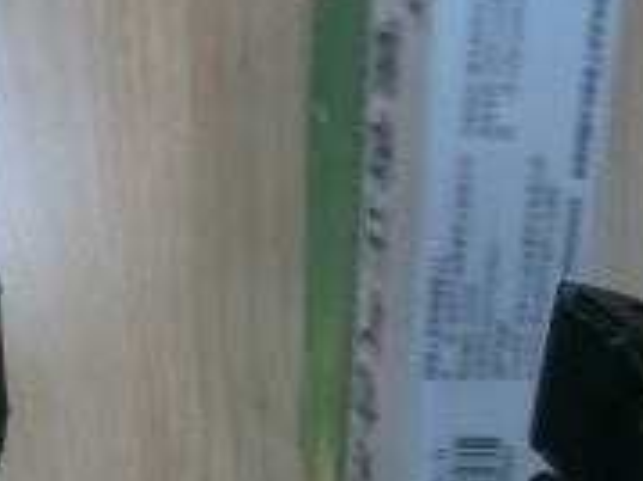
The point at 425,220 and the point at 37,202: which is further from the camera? the point at 37,202
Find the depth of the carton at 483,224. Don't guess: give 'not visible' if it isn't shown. 5.1 in
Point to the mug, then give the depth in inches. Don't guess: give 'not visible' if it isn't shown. not visible
